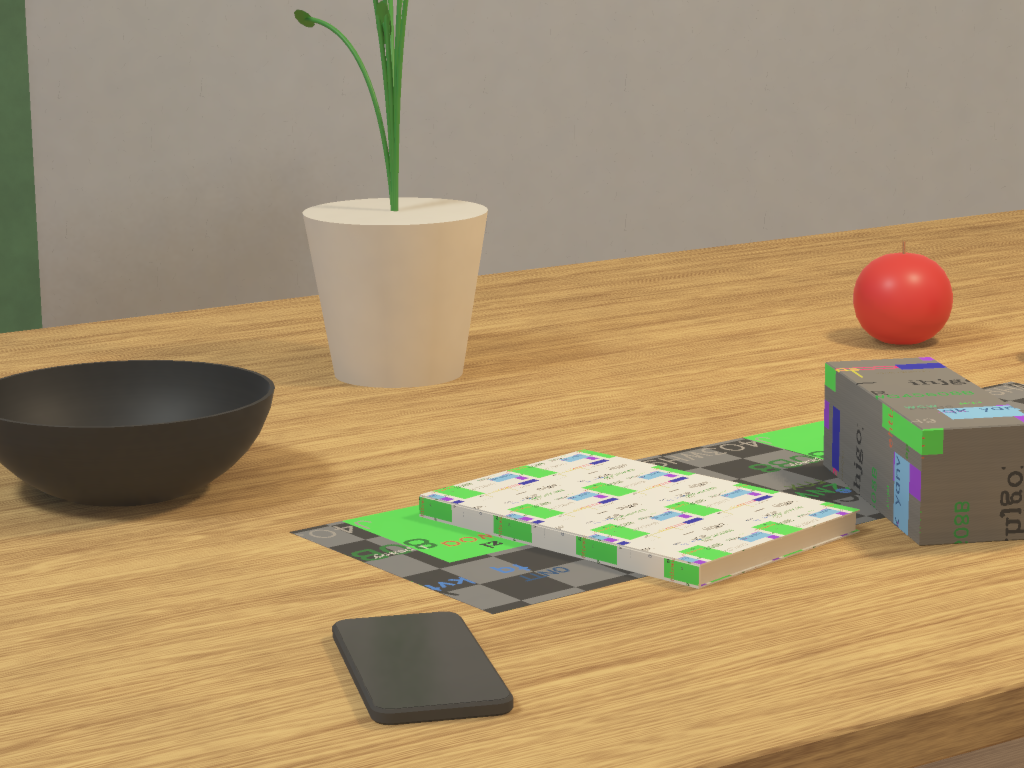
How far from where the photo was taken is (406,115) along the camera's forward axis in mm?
4338

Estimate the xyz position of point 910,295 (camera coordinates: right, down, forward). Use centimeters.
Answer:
(32.4, -7.2, 196.4)

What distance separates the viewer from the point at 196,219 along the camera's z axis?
437.0 centimetres

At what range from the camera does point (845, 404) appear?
156.4 cm

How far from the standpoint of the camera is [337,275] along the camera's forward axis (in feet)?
6.07

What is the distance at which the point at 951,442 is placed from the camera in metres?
1.42

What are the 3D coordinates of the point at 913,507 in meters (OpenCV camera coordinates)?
(0.240, 0.074, 1.440)

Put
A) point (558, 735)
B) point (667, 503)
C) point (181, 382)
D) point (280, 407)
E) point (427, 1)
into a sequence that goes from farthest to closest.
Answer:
point (427, 1) > point (280, 407) > point (181, 382) > point (667, 503) > point (558, 735)

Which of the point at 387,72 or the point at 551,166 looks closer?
the point at 387,72

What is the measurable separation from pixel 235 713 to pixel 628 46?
3.26m

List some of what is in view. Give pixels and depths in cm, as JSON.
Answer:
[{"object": "phone", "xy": [420, 668], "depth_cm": 120.7}, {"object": "book", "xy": [641, 516], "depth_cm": 145.2}]

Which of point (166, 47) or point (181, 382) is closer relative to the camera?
point (181, 382)

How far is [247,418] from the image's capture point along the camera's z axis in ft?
5.00

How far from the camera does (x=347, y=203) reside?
1.93 m

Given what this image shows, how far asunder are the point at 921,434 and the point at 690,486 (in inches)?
6.52

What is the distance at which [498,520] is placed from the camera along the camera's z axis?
1460mm

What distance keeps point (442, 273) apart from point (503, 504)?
399mm

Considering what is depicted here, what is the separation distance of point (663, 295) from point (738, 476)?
656 mm
